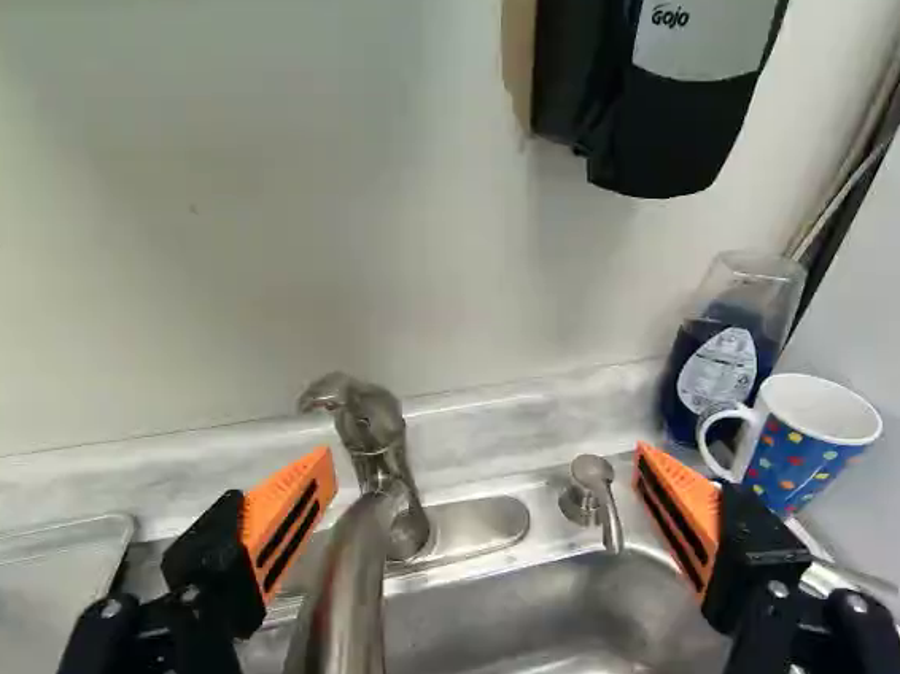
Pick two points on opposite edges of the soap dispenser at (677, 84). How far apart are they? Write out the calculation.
Actual size ≈ 13.3 cm
Edges: (533, 84), (756, 84)
Size in pixels = 756 − 533 = 223 px
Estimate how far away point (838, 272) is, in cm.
33.8
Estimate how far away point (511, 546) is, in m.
0.378
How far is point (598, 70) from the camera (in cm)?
20.2
